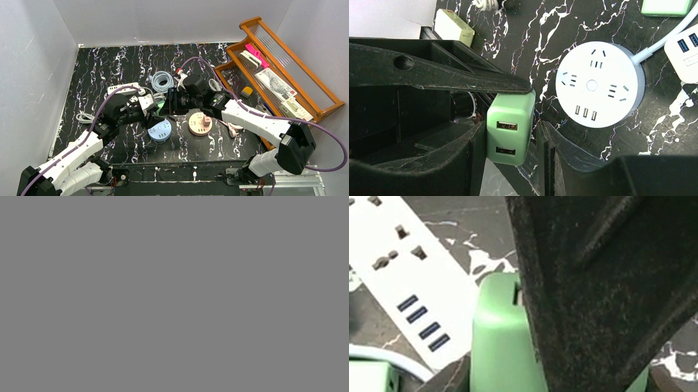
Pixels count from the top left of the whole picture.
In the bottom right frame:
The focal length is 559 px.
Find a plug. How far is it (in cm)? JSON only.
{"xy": [553, 391], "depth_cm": 11.3}
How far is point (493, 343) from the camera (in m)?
0.119
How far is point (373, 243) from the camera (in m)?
0.328
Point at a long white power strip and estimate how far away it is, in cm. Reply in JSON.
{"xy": [389, 257], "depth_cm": 32.6}
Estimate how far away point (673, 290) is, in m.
0.095
